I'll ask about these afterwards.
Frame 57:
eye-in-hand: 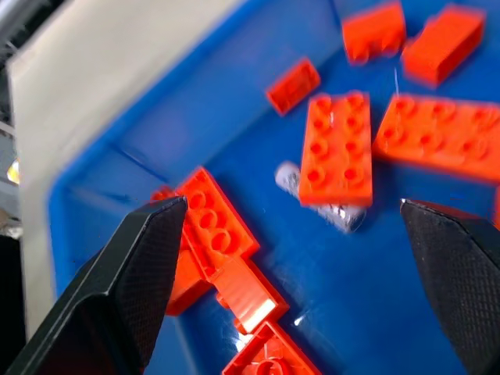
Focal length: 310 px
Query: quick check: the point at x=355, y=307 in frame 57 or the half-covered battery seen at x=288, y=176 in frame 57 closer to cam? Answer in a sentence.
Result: Pretty sure it's the point at x=355, y=307 in frame 57.
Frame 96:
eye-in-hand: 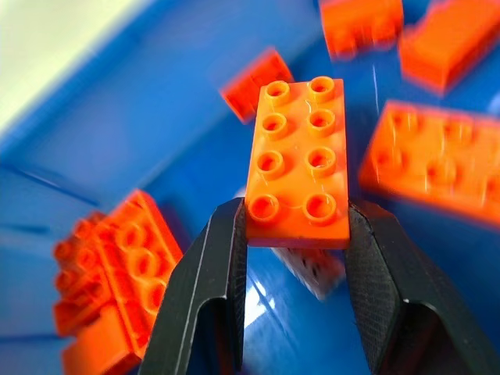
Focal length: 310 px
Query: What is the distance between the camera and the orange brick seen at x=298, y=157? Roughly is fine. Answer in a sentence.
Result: That's 10 cm.
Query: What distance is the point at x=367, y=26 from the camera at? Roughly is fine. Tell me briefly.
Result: Around 13 cm.
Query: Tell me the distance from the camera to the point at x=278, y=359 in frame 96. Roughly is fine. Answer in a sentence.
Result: I'd say 11 cm.
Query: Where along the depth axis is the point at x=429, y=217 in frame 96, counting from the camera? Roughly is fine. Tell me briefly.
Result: Estimated at 10 cm.
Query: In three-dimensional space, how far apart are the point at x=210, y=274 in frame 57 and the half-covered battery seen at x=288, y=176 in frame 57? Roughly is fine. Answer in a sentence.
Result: They're about 7 cm apart.
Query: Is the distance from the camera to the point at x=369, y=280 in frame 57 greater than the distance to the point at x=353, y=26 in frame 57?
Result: No.
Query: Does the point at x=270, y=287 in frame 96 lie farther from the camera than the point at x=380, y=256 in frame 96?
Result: Yes.
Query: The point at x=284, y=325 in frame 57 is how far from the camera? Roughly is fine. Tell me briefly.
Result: Roughly 14 cm.
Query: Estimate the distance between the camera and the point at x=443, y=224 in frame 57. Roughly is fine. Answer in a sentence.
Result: It's 8 cm away.
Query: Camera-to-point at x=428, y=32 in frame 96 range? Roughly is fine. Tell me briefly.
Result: About 12 cm.
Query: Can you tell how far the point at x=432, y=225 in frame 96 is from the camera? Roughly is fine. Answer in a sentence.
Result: I'd estimate 10 cm.
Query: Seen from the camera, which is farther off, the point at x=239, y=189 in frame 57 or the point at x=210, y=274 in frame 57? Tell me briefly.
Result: The point at x=239, y=189 in frame 57, I'd say.
